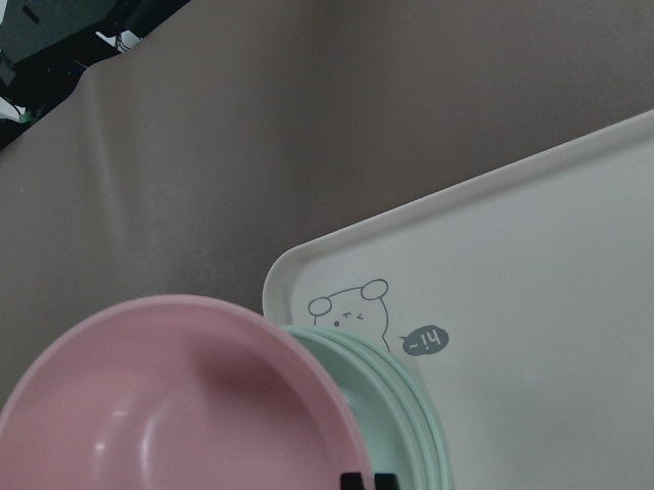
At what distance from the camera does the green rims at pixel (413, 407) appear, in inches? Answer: 8.0
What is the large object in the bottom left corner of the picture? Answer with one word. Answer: bowl
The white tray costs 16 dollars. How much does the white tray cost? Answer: 16 dollars
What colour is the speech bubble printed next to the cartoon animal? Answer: dark grey
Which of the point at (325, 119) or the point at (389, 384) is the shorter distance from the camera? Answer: point at (389, 384)
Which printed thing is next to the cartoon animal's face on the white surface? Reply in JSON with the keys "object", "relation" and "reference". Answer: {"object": "speech bubble", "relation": "next to", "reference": "cartoon animal"}
